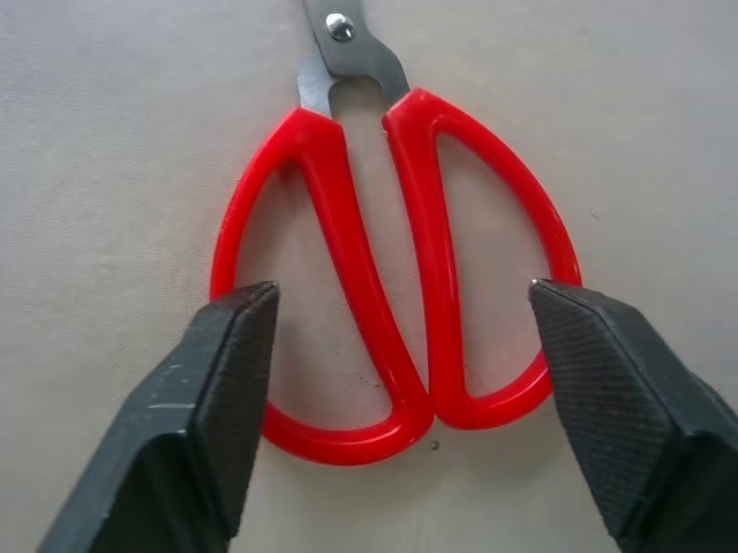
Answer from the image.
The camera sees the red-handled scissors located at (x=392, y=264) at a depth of 110 mm.
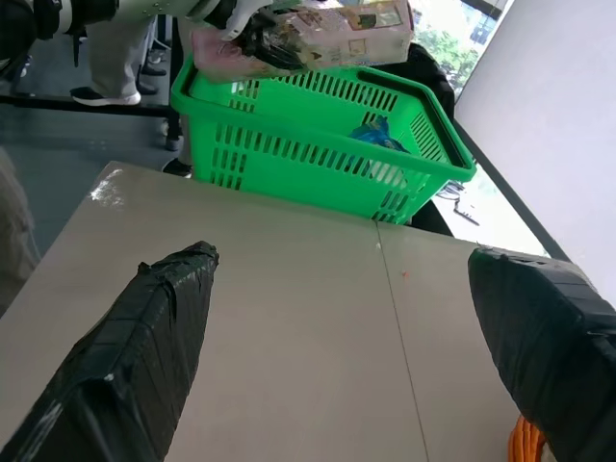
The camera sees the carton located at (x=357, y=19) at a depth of 431 mm.
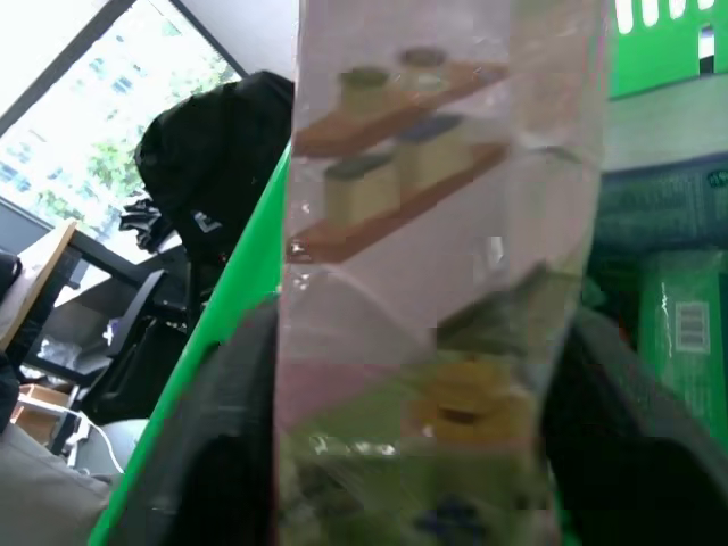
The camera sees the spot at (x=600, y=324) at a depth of 77 mm.
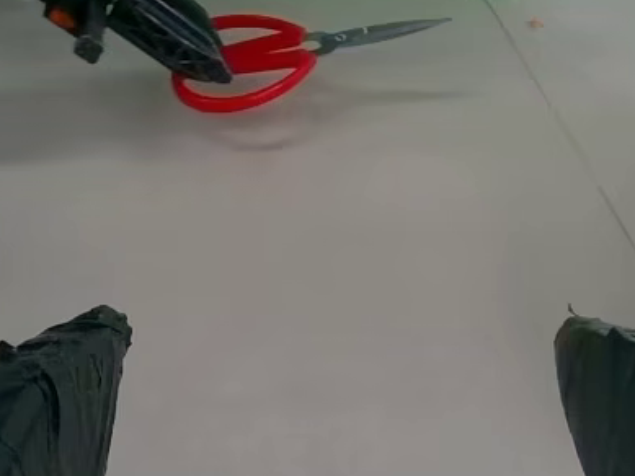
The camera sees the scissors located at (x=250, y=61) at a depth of 397 mm.
